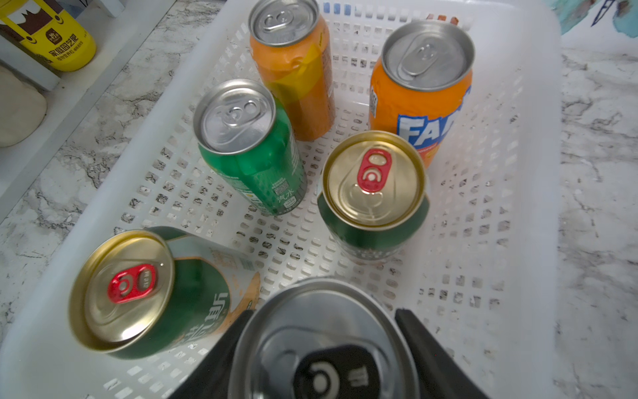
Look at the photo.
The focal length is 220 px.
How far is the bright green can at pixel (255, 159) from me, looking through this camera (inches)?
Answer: 5.4 inches.
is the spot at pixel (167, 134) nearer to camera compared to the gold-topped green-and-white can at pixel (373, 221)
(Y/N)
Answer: N.
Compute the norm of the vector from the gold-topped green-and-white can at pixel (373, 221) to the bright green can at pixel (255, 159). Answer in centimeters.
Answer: 7.9 centimeters.
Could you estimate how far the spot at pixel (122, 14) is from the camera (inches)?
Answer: 14.8 inches.
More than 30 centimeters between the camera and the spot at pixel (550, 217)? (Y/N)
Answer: N.
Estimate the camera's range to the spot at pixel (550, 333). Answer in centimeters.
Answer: 9.8 centimeters.
